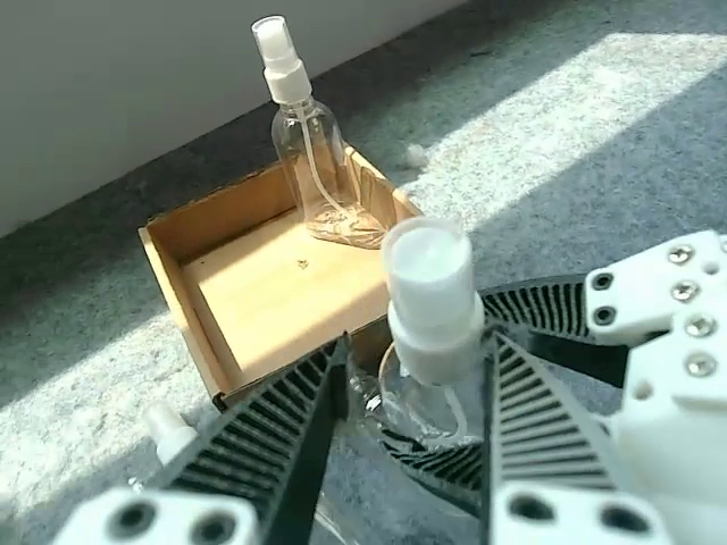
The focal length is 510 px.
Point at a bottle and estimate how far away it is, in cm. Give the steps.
Position in the image: (307, 133)
Endpoints: (253, 24), (353, 244)
Size in the image = sqrt((353 - 253)^2 + (244 - 24)^2) = 242 px
Physical size: about 14.9 cm
Distance = focal length * physical size / size in the image = 510 * 14.9 / 242 = 31.4 cm
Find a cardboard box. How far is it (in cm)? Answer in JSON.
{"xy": [258, 292], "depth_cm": 33.8}
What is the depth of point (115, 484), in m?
0.268
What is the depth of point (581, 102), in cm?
42.9
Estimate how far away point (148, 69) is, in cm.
41.3
